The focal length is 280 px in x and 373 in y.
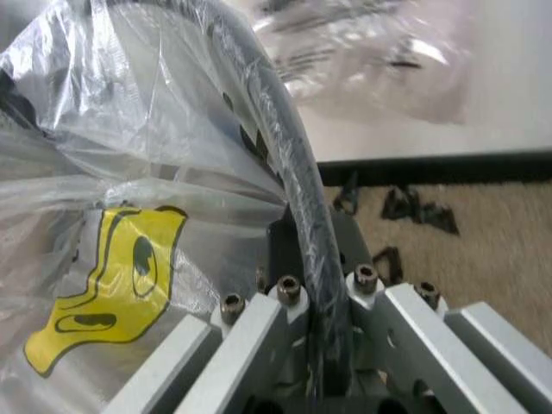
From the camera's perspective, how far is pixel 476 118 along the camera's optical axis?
0.423 m

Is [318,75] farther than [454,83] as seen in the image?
Yes

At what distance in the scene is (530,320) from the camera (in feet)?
1.192

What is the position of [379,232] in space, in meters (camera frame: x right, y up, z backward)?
(0.197, -0.031, -0.517)

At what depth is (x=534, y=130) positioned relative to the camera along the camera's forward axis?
1.325ft

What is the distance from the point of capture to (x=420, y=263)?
0.457m

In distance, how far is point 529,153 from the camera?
42.4cm

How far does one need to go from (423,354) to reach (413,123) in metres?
0.471

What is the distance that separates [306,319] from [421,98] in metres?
0.295

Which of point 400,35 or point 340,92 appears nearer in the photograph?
point 400,35

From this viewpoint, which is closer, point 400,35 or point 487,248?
point 400,35

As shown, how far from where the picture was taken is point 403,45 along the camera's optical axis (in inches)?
11.86

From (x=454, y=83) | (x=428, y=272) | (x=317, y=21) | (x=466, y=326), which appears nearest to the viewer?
(x=466, y=326)

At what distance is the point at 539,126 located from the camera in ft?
1.307

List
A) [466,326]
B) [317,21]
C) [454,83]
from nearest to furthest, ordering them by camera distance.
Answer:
[466,326] → [454,83] → [317,21]

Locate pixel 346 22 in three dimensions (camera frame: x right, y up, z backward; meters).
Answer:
(0.089, 0.171, -0.340)

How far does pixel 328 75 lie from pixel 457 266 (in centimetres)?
29.9

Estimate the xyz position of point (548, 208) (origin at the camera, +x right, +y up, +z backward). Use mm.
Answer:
(419, 2, -420)

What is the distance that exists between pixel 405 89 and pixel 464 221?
250mm

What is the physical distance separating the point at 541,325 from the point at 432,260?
0.138m

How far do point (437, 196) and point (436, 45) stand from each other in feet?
0.938

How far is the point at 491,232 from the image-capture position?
437 mm

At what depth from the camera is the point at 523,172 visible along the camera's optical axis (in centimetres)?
44.1
